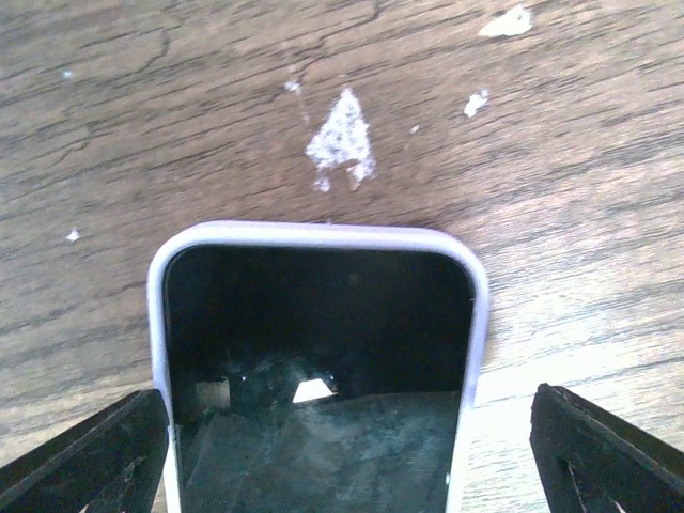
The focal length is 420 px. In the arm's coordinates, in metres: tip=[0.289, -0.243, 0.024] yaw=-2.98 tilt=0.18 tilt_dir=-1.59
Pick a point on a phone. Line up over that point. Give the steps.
Phone: pixel (316, 347)
Where the gripper would land: (348, 398)
Offset right in the image ≈ -0.007 m
Offset up in the image ≈ 0.013 m
Image right, in the arm's axes = (cos(yaw), sin(yaw)) = (cos(-2.98), sin(-2.98)) = (-0.987, -0.161)
Image up, in the arm's axes = (-sin(yaw), cos(yaw)) = (0.161, -0.987)
Move = offset right · image right + offset up · image up = -0.007 · (-0.987, -0.161) + 0.013 · (0.161, -0.987) = (0.009, -0.012) m
Goal = tip + move = (0.289, -0.243) + (0.009, -0.012) = (0.298, -0.255) m
Distance to move = √(0.009² + (-0.012)²) = 0.015 m
Lined up already (within 0.02 m)? 0.015 < 0.02, so yes
